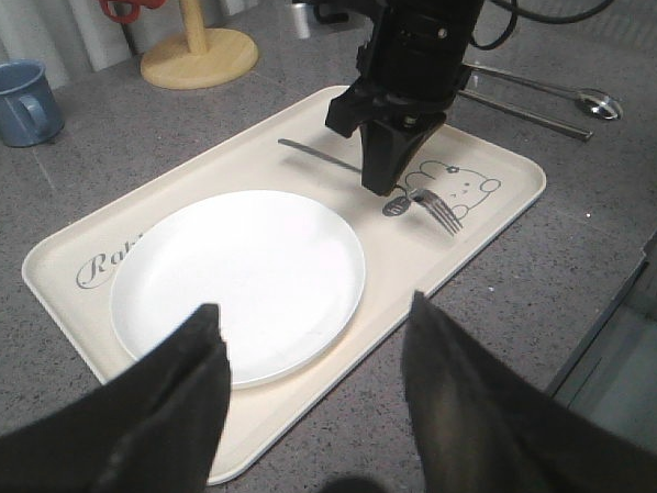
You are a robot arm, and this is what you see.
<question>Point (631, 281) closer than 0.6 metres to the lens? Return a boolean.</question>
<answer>true</answer>
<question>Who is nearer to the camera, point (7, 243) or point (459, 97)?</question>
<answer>point (7, 243)</answer>
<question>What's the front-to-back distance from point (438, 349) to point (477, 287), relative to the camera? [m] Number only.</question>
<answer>0.289</answer>
